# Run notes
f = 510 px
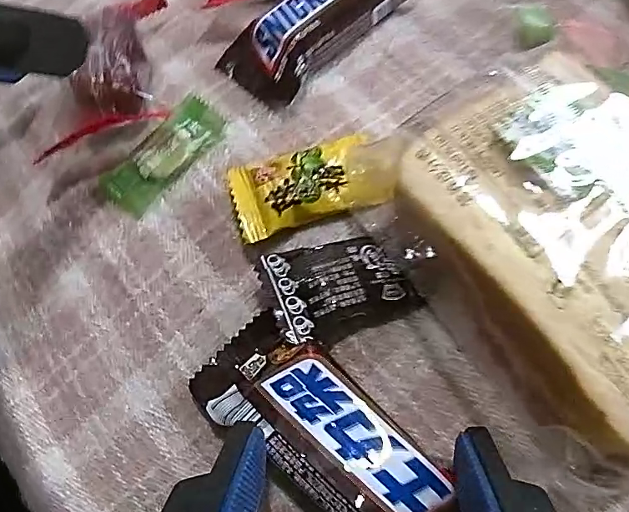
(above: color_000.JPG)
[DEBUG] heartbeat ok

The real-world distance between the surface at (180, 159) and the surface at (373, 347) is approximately 9.9 cm.
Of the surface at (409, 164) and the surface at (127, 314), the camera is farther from the surface at (127, 314).
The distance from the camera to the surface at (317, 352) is 14.1 cm.
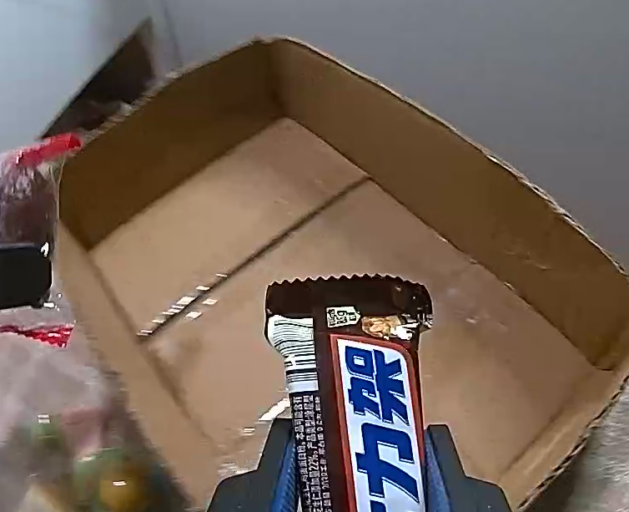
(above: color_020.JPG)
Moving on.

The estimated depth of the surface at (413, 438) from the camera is 10.2 cm.
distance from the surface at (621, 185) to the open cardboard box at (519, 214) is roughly 58.1 cm
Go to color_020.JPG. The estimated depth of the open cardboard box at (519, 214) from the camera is 20.8 cm.
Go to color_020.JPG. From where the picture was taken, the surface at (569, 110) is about 59.9 cm away.
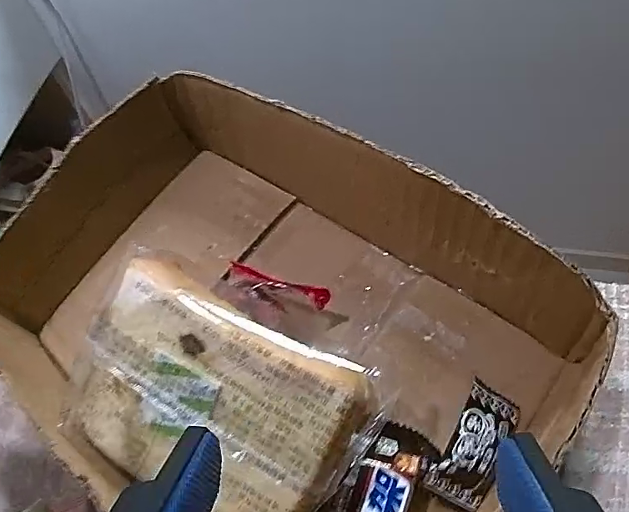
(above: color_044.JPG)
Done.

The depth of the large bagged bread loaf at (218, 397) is 17.0 cm.
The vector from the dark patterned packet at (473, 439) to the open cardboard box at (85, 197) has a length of 23.0 cm.
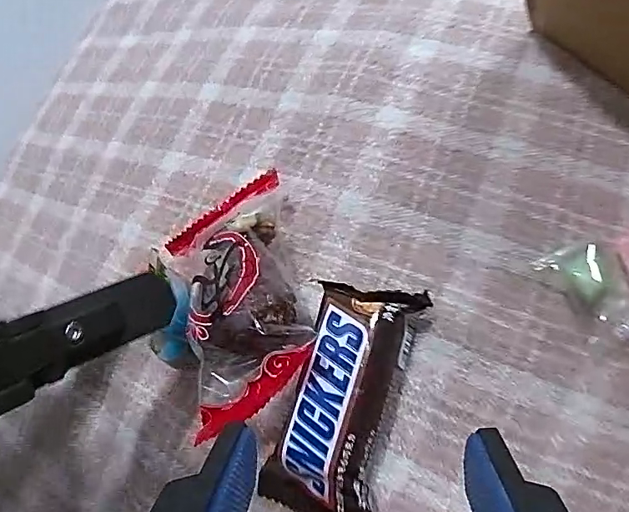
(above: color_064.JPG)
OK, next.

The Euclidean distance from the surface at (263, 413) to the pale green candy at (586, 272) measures 11.5 cm.
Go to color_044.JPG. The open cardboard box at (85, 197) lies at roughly 26.5 cm from the camera.
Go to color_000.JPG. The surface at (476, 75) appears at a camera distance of 18.1 cm.
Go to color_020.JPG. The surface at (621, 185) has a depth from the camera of 65.6 cm.
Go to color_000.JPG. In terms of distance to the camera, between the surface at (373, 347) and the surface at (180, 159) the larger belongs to the surface at (180, 159).
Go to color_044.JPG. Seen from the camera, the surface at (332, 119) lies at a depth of 74.3 cm.
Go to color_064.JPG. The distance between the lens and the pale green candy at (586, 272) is 14.5 cm.
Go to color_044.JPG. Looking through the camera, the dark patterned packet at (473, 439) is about 18.1 cm away.
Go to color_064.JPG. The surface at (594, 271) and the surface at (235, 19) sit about 21.5 cm from each other.
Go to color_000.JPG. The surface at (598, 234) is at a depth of 12.1 cm.
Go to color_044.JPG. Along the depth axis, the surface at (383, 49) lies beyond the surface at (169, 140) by 32.3 cm.
